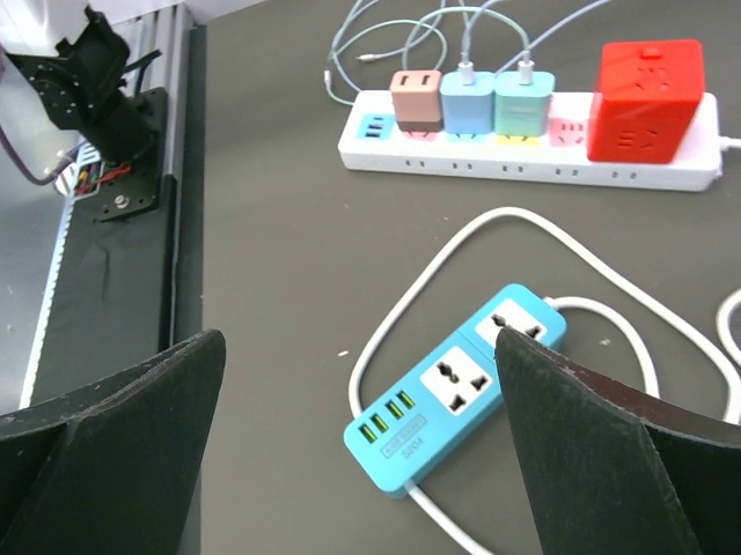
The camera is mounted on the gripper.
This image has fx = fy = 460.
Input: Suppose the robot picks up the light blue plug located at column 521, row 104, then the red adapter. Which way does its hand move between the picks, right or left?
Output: right
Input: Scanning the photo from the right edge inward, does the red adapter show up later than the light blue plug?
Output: no
